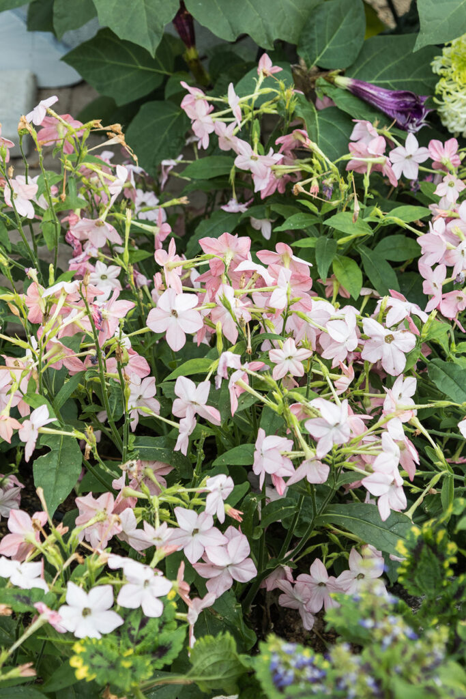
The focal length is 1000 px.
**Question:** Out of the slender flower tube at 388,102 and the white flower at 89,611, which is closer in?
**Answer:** The white flower.

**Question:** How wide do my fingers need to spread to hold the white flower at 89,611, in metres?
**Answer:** 0.041 m.

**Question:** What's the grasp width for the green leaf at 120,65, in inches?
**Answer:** 3.2 in.

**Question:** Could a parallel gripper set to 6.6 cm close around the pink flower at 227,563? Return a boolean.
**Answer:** True

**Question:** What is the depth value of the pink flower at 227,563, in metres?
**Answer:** 0.762 m.

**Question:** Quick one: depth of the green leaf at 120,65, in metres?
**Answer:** 1.347 m.

